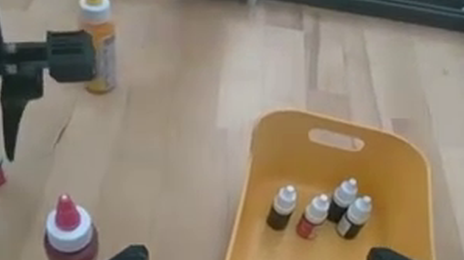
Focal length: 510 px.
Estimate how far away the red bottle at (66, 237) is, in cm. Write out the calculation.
True size ≈ 3.2 cm
Edges: (44, 237), (97, 237)
Apparent size = 97 − 44 = 53 px
Depth = focal length × true size ÷ apparent size = 510 × 3.2 ÷ 53 = 30.8 cm
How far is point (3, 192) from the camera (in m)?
0.43
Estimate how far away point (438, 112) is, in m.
0.57
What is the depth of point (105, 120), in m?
0.50
